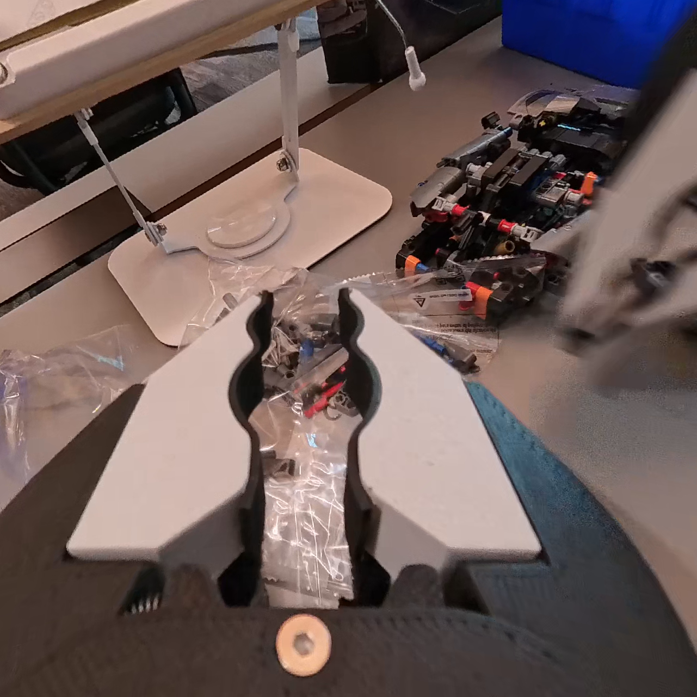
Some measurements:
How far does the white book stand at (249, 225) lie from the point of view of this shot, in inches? approx. 14.4 in
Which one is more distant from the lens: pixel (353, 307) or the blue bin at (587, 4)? the blue bin at (587, 4)
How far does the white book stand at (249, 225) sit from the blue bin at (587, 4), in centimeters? approx. 35.4 cm
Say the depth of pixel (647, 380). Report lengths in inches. approx. 9.8 in
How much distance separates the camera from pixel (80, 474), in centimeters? approx. 7.0 cm
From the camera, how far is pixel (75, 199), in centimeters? approx. 46.5 cm
